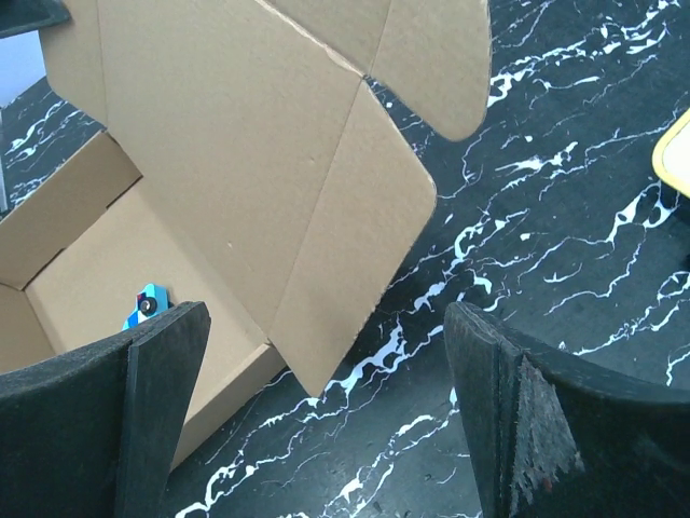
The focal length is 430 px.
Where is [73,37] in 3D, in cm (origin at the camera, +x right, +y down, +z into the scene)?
(-21.0, -17.5, 32.5)

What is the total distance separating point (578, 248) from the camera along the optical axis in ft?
0.984

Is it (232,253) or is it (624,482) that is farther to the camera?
(232,253)

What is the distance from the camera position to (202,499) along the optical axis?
315 millimetres

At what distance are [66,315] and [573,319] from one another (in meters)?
0.452

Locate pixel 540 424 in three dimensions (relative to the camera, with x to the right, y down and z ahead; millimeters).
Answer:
(39, 32, 84)

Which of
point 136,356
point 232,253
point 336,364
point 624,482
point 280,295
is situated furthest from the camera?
point 232,253

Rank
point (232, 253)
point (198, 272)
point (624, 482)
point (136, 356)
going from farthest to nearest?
1. point (198, 272)
2. point (232, 253)
3. point (136, 356)
4. point (624, 482)

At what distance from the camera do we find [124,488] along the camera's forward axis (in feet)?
0.303

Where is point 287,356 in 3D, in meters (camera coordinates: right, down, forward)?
(-0.036, 0.058, 0.262)

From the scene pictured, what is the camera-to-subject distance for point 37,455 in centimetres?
6.8

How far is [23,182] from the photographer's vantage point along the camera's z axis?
0.572 m

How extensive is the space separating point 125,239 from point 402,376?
31.0cm

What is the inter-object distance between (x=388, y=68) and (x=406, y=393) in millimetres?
222

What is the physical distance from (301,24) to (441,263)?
20.8 centimetres

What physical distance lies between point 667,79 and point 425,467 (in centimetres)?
34.7

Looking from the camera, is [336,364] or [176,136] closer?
[336,364]

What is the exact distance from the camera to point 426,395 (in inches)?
11.56

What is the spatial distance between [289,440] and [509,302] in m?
0.189

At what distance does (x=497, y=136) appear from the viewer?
1.177 feet

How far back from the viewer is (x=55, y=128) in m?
0.602

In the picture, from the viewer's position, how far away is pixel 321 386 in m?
0.243
